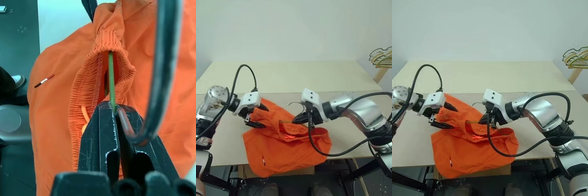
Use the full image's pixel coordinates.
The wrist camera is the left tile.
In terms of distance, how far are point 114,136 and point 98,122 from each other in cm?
1.0

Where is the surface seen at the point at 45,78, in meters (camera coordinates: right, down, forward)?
(-0.080, -0.030, 0.246)

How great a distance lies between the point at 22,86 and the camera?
43.74 inches

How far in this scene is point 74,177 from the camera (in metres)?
0.046

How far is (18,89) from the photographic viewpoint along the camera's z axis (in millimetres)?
1098

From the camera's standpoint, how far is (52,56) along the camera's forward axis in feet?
0.833

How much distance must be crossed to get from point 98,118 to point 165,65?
36mm

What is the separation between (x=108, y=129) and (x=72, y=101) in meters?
0.072

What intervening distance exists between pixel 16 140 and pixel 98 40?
14.76 inches

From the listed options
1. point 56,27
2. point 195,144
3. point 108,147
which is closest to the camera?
point 108,147

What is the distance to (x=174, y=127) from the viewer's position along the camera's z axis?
0.206 m

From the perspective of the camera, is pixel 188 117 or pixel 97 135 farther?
pixel 188 117

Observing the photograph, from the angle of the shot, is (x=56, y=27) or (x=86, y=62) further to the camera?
(x=56, y=27)

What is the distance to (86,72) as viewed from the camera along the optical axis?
0.120 metres

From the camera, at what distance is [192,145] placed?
0.197m

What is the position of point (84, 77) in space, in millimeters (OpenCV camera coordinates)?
(-11, -15, 123)

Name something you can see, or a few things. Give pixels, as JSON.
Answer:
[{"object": "thin grey-olive wire hanger", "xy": [111, 78]}]

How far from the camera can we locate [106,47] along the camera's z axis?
0.103m
